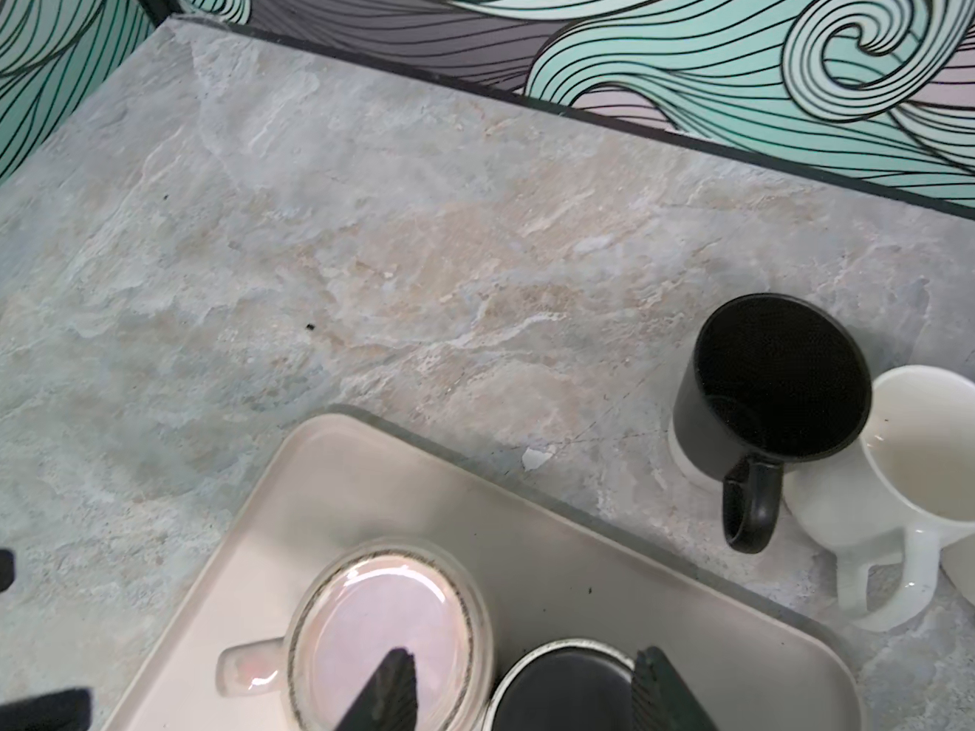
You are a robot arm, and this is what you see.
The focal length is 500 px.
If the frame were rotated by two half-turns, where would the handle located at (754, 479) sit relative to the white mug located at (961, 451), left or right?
left

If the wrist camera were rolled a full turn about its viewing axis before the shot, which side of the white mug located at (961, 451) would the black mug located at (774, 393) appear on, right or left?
left

